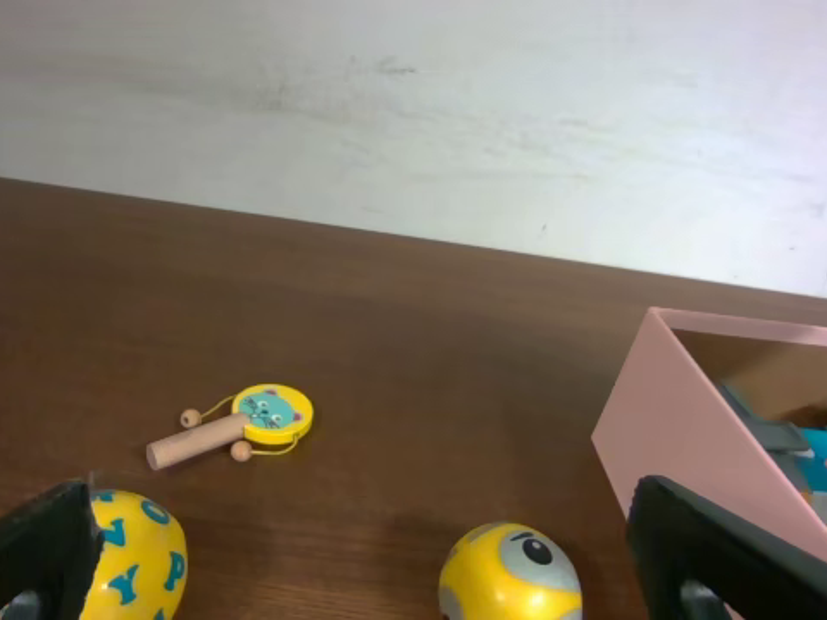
Which way should the wrist shift in the image, left or right, to go from hovering above the wooden handle @ (192, 441) to hovering above the yellow one-eyed egg @ (507, 576)?
=> right
Turned upside down by a half turn, would the image show the wooden handle @ (192, 441) in its right half?
=> yes
Would you agree or disagree that, from the camera's view, the yellow one-eyed egg @ (507, 576) is not on the gripper's right?
=> disagree
